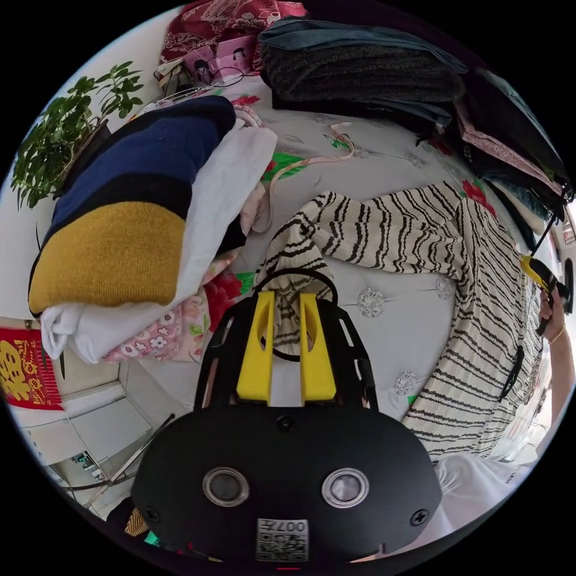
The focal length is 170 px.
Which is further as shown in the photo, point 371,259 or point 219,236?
point 371,259

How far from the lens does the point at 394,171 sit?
0.207 m

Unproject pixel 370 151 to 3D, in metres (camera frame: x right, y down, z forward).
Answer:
(0.143, -0.246, 0.213)

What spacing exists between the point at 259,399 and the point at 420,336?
22.4cm

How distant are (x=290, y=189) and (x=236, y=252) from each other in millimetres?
120

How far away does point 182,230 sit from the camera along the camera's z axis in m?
0.092

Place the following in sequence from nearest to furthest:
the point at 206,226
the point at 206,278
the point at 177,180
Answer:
the point at 177,180 < the point at 206,226 < the point at 206,278

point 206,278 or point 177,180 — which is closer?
point 177,180

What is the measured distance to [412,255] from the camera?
0.183 metres

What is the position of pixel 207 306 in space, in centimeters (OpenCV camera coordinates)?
(-8.9, 1.5, 17.1)

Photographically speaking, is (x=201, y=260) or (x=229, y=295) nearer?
(x=201, y=260)

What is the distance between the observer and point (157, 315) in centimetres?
10.2

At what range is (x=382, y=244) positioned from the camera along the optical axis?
17.9 cm

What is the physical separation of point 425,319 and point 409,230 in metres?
0.121

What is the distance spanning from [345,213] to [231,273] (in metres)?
0.162

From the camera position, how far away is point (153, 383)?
7.58 inches

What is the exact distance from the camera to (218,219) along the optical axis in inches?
4.97

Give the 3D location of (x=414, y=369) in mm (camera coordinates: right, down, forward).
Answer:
(169, 104, 176)

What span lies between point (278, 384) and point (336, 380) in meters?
0.143

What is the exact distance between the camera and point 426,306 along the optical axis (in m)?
0.183

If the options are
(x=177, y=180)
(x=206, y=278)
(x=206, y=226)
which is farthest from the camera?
(x=206, y=278)

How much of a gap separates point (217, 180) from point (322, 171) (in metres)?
0.165

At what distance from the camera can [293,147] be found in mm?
219
